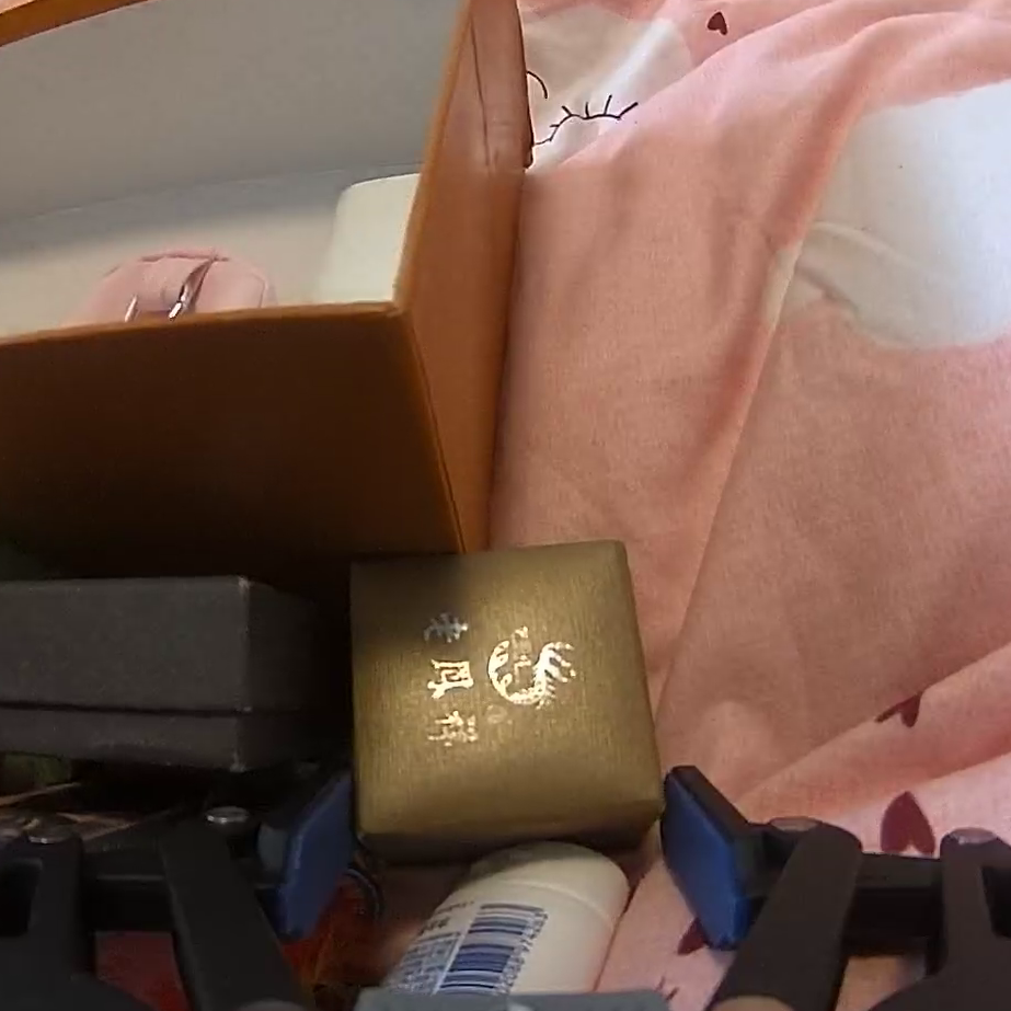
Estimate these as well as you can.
what depth is the pink quilt seen at column 956, row 329 at
A: 14.7 centimeters B: 22.5 centimeters

A

i wonder if the gold box seen at column 501, row 694 is wider than 4 centimeters
A: No B: Yes

B

I'm wondering how far the gold box seen at column 501, row 694 is from the pink quilt seen at column 956, row 329.
A: 6.7 centimeters B: 12.0 centimeters

B

